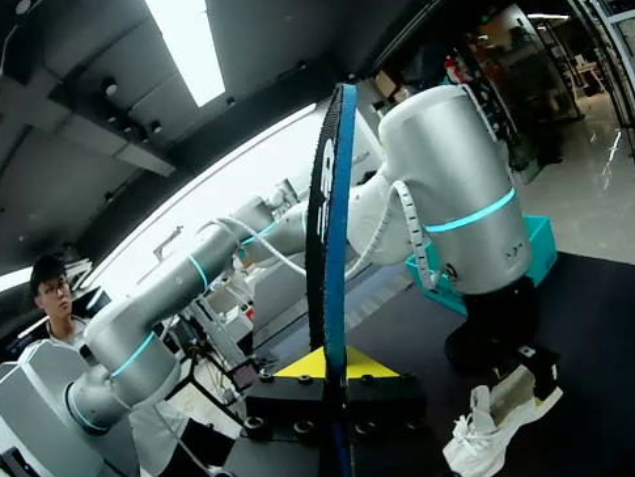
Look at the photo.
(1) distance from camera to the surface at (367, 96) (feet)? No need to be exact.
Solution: 16 feet.
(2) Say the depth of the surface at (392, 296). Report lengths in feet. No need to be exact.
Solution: 3 feet.
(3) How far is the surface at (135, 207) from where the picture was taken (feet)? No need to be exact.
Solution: 14 feet.
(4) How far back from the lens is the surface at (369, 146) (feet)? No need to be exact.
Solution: 16 feet.
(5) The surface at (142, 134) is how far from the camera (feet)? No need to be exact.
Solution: 10 feet.
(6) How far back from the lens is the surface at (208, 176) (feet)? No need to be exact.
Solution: 15 feet.
